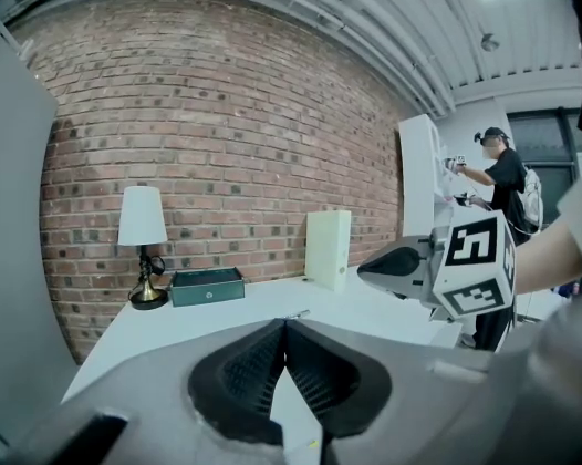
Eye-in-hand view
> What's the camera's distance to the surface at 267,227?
Its depth is about 74.2 cm.
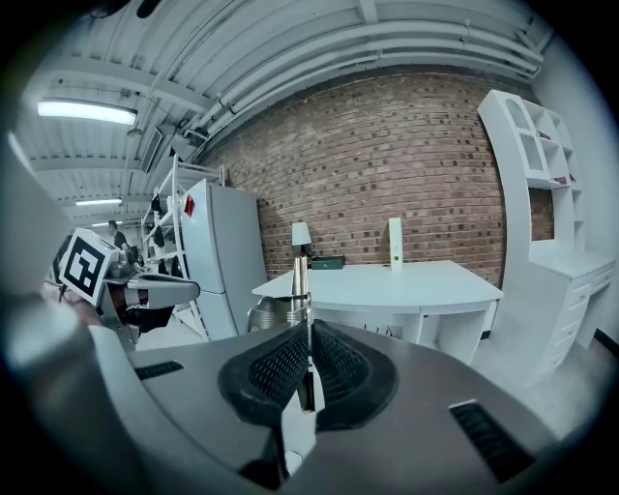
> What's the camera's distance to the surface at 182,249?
Its depth is about 113.4 cm.
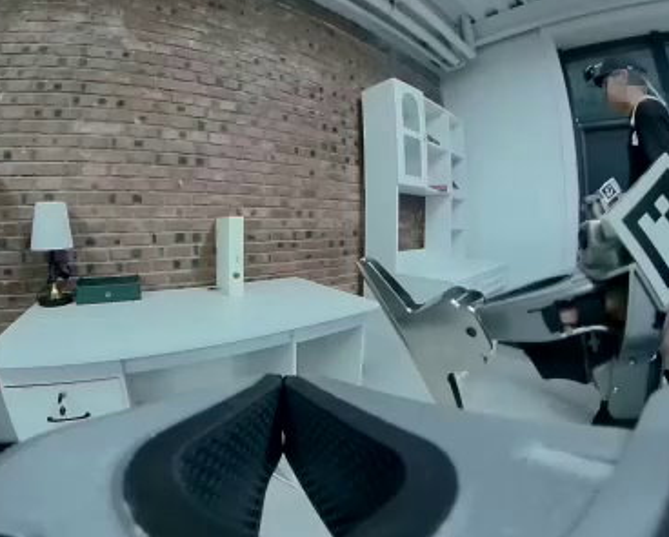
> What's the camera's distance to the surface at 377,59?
Its depth is about 182.3 cm.
